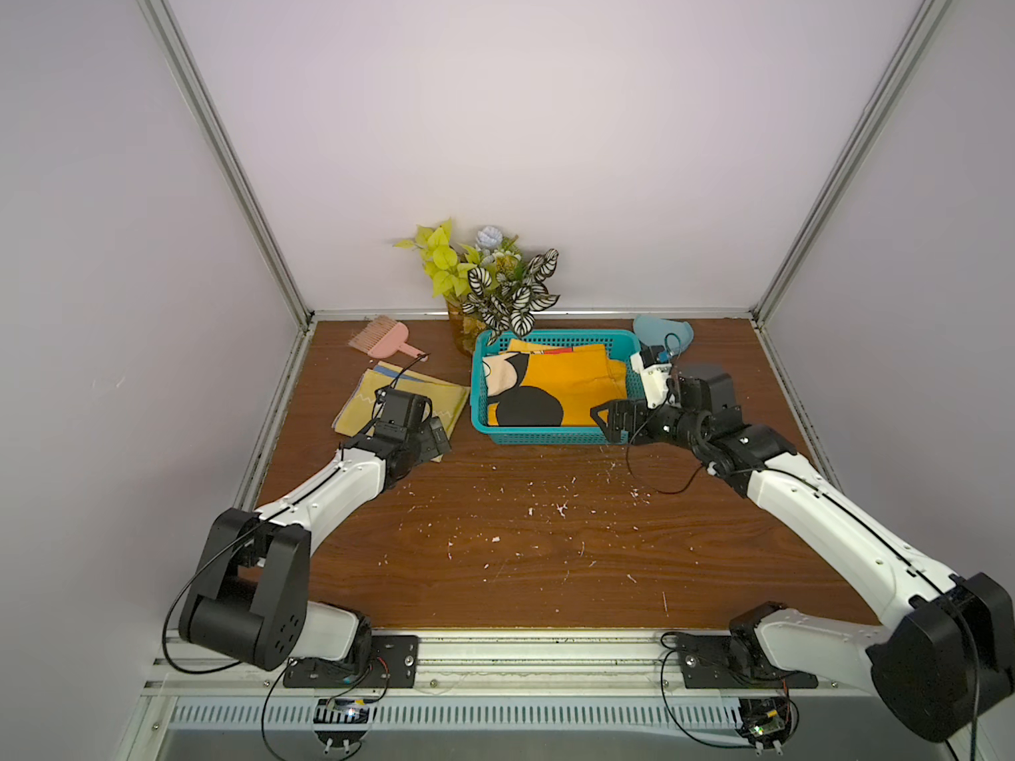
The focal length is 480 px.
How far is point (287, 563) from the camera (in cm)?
43.6
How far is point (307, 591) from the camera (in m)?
0.468
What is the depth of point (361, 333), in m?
1.196
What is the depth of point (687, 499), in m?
0.919
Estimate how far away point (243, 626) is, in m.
0.430
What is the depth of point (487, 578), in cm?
83.3
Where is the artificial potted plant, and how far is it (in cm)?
(494, 285), 93.6 cm
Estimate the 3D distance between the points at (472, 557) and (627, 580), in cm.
27.0
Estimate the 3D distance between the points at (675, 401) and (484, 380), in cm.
42.5
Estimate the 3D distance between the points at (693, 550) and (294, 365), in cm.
97.6
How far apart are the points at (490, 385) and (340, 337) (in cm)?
43.6
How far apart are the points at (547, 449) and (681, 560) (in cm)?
31.4
